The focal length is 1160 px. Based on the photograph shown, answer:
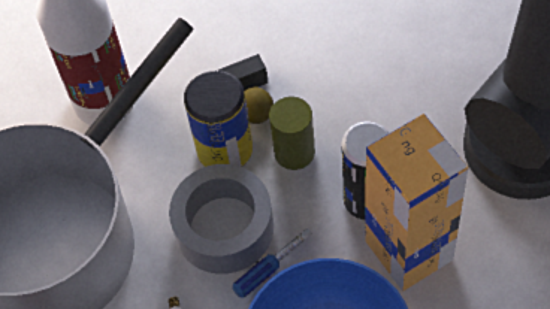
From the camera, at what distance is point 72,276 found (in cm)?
116.7

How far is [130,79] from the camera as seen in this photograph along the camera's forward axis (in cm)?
125.7

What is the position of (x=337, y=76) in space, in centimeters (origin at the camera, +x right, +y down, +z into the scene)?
(7.5, -9.4, 139.5)

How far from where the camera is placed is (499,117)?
1.197 meters

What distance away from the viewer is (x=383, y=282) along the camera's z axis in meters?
1.193

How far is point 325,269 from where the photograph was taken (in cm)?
121.7

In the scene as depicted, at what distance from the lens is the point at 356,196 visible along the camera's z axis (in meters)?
1.250

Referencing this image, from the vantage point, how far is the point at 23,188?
4.405 ft

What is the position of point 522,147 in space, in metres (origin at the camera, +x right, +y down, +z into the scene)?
(0.259, -0.008, 1.211)

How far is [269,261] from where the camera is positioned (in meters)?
1.261

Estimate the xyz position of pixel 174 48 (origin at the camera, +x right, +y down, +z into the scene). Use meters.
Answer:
(-0.110, -0.116, 1.268)

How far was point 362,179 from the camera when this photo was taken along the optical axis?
121.2cm
